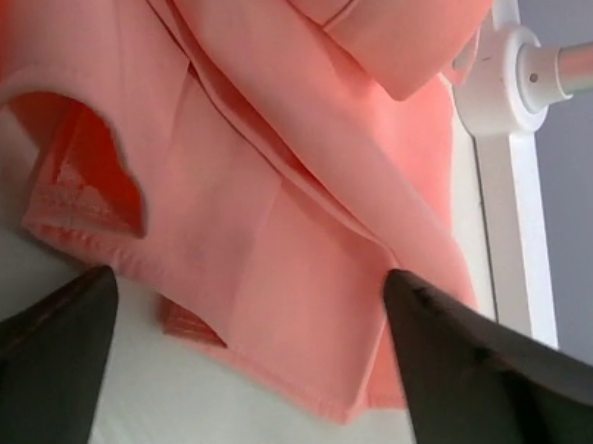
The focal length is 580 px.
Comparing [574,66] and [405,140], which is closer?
[405,140]

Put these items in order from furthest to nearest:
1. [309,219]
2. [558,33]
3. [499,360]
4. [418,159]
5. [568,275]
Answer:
1. [568,275]
2. [558,33]
3. [418,159]
4. [309,219]
5. [499,360]

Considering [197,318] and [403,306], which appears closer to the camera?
[403,306]

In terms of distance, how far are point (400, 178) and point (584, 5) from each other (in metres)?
0.263

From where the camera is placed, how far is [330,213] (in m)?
0.210

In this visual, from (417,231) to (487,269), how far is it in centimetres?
12.0

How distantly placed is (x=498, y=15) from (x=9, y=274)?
0.263m

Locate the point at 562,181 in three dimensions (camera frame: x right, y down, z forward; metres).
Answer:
(0.199, -0.031, 0.442)

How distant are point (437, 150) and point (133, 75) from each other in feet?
0.507

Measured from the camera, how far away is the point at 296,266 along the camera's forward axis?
0.650 feet

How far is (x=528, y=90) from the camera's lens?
0.297 metres

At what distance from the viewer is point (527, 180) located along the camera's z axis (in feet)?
1.061

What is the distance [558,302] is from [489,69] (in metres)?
0.267

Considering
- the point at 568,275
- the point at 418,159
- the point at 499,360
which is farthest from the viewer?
the point at 568,275

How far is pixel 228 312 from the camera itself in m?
0.170

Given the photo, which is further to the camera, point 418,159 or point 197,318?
point 418,159

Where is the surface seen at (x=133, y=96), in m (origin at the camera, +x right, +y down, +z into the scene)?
(-0.040, -0.031, 0.138)

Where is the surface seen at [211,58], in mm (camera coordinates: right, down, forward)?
(-25, -47, 163)

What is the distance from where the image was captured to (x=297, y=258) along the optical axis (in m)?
0.199

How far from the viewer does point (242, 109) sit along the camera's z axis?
0.573 ft

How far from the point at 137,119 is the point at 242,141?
1.77 inches

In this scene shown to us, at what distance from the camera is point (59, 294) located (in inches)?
4.68

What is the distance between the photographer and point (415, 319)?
12.6 cm
